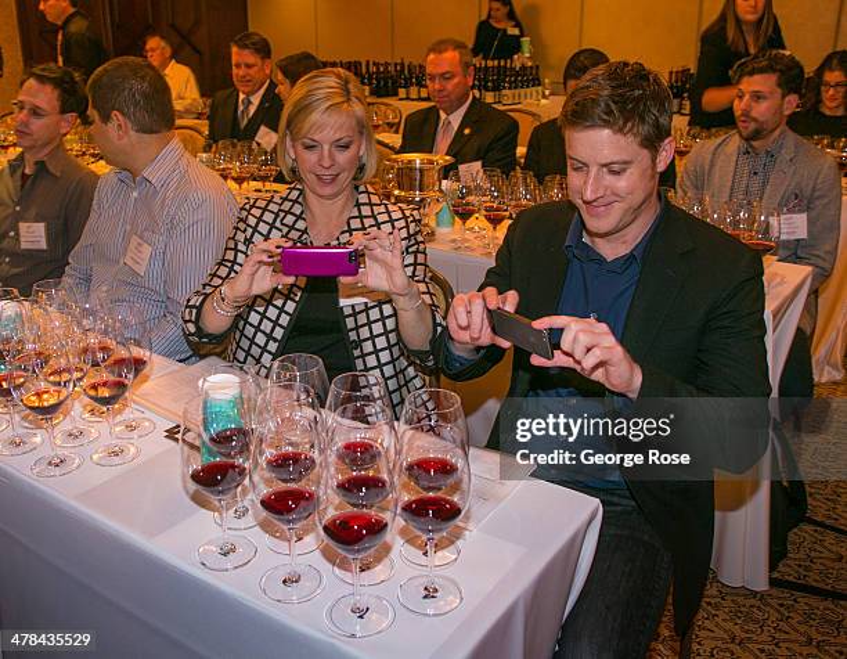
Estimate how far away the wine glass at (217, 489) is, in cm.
134.4
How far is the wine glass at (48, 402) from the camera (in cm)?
167.0
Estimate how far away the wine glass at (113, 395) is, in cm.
171.2
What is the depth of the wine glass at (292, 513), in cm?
130.3
